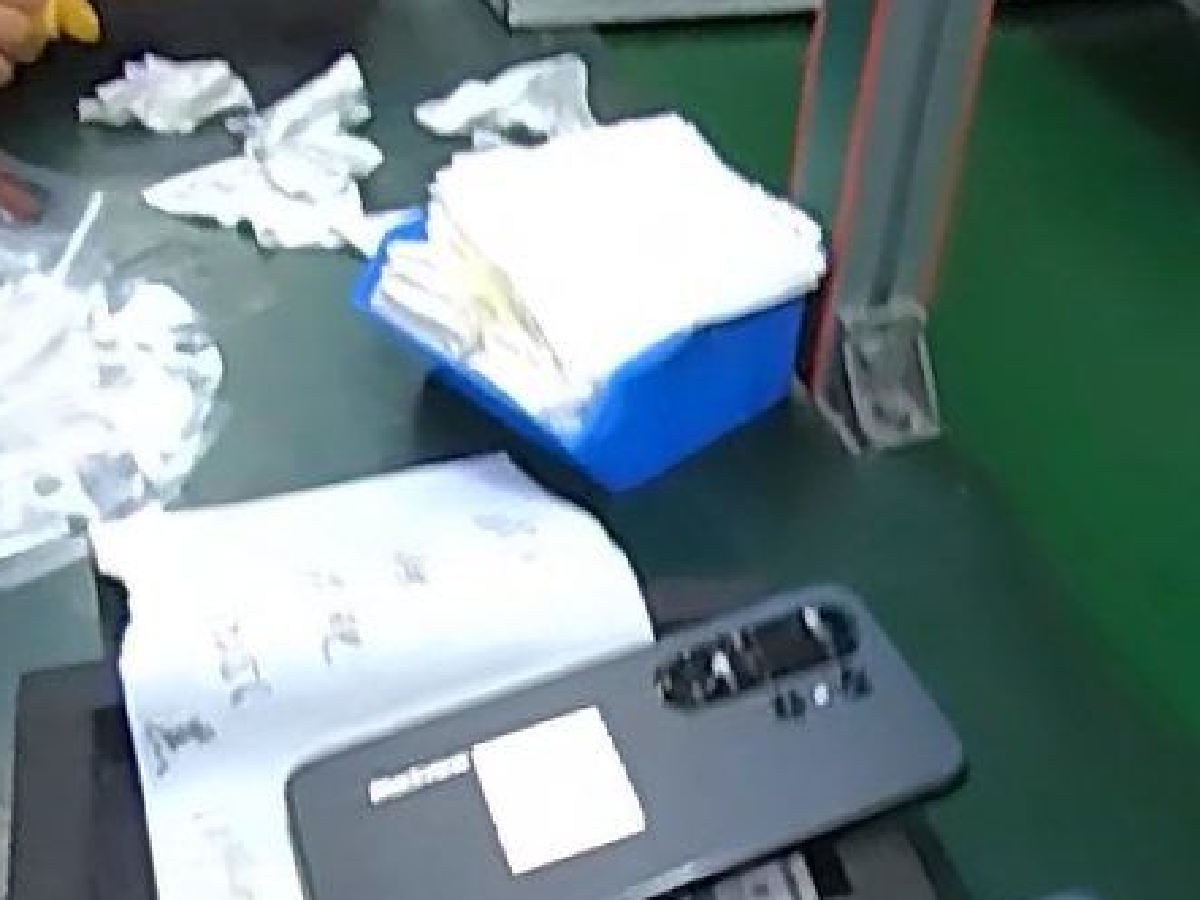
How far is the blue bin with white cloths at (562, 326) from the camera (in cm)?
61.8
